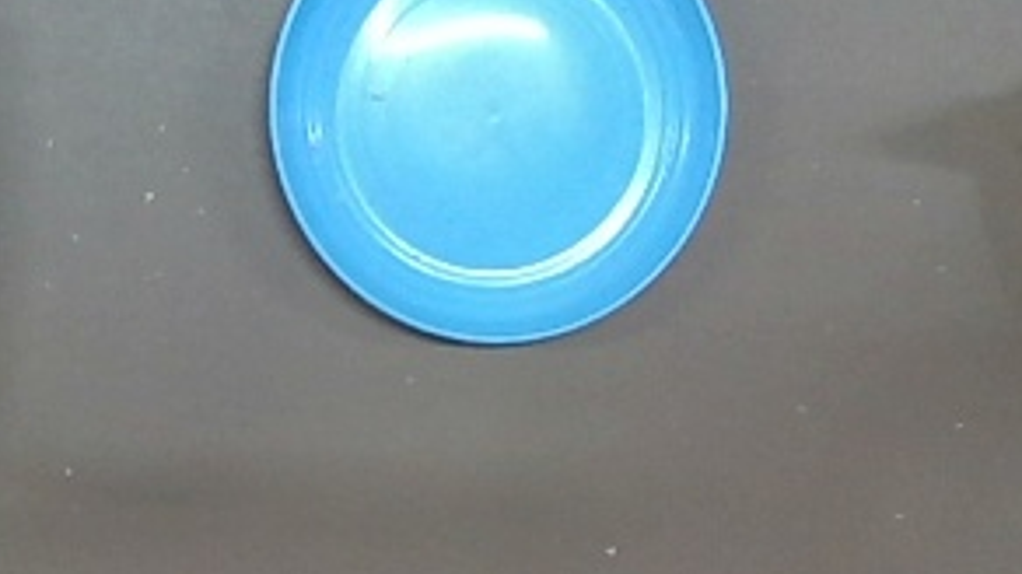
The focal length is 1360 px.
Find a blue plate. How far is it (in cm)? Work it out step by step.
Pixel: (502, 99)
Edge pixels: (271, 106), (726, 106)
Span in the image = 726 - 271 = 455 px
Physical span ≈ 19.9 cm
Depth = focal length * physical span / span in the image = 1360 * 19.9 / 455 = 59.5 cm
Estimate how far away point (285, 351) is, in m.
0.614
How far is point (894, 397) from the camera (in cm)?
66.2
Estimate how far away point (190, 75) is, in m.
0.583
